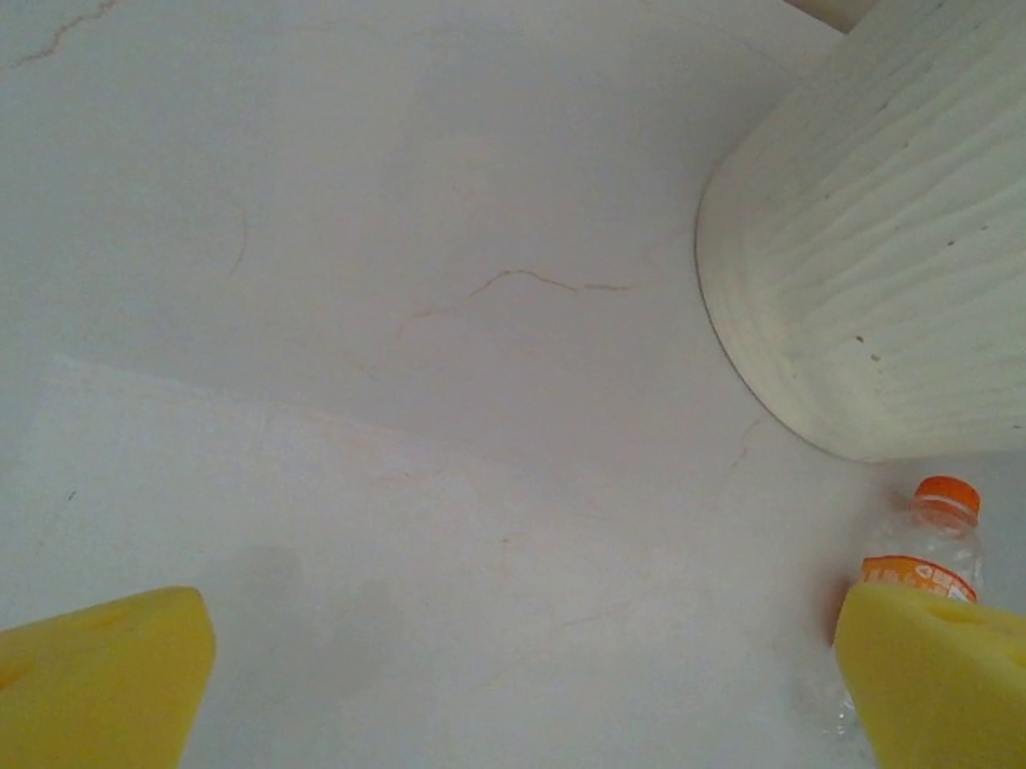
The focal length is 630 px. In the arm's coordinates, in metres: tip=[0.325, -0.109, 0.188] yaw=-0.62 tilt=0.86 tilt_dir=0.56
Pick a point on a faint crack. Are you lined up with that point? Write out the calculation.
Faint crack: pixel (48, 52)
Where the gripper would land, going straight down: (349, 605)
Gap right in the image ≈ -0.138 m
Gap up in the image ≈ 0.219 m
Image right, in the arm's axes = (cos(yaw), sin(yaw)) = (cos(-0.62), sin(-0.62)) = (0.814, -0.581)
Image up, in the arm's axes = (-sin(yaw), cos(yaw)) = (0.581, 0.814)
Move = gap right × image right + gap up × image up = -0.138 × (0.814, -0.581) + 0.219 × (0.581, 0.814) = (0.015, 0.258) m
New position = tip + move = (0.325, -0.109) + (0.015, 0.258) = (0.340, 0.149) m
Distance to move = √(0.015² + 0.258²) = 0.258 m
Lined up (within 0.02 m)? 0.258 ≥ 0.02, so no
